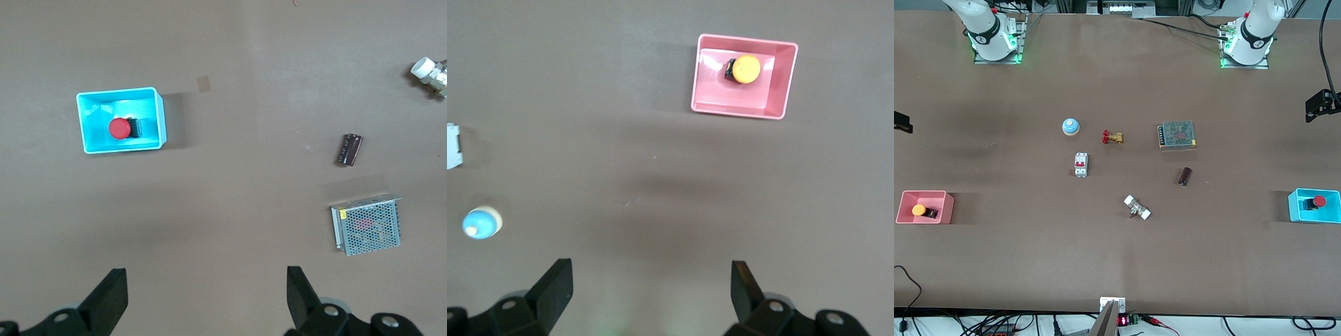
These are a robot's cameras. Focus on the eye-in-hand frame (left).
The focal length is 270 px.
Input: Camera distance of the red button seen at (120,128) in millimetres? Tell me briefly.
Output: Roughly 477 millimeters.
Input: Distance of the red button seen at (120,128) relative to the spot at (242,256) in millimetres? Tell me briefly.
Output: 362 millimeters
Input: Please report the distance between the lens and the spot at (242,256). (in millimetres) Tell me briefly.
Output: 590 millimeters from the camera.
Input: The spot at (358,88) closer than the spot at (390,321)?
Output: no
